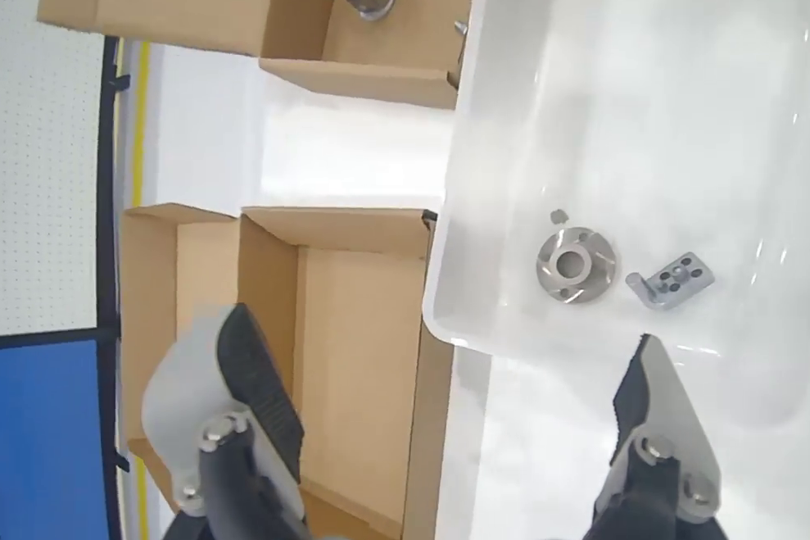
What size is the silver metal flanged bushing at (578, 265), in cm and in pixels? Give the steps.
Physical size ≈ 5.3 cm
Edge pixels: (536, 265), (616, 265)
Size in the image = 616 - 536 = 80 px
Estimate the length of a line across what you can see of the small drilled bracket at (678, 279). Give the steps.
Physical size ≈ 4.3 cm
Edge pixels: (638, 295), (708, 269)
Size in the image = √((708 - 638)² + (295 - 269)²) = 75 px
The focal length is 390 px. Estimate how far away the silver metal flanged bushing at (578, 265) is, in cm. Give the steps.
Depth = focal length · physical size / size in the image = 390 · 5.3 / 80 = 25.8 cm
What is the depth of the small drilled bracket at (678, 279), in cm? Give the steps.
Depth = focal length · physical size / size in the image = 390 · 4.3 / 75 = 22.4 cm
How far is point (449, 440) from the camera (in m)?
0.351
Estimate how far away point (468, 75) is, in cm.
21.4
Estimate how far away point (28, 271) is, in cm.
96.3
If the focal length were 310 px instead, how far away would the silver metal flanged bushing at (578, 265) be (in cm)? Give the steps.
Depth = focal length · physical size / size in the image = 310 · 5.3 / 80 = 20.5 cm
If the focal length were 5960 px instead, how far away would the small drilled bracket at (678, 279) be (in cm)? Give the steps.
Depth = focal length · physical size / size in the image = 5960 · 4.3 / 75 = 341.7 cm
